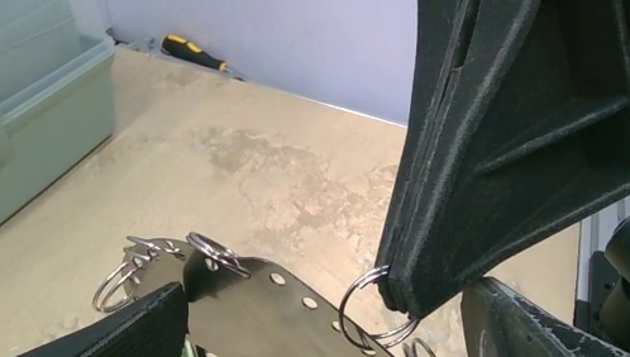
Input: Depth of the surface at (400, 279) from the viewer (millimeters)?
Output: 119 mm
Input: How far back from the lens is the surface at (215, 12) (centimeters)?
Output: 80.5 cm
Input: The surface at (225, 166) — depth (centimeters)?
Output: 63.8 cm
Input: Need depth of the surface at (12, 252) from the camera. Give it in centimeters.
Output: 52.5 cm
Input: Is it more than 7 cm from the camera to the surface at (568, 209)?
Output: Yes
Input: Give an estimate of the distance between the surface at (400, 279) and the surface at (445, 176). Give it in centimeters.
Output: 2.5 cm
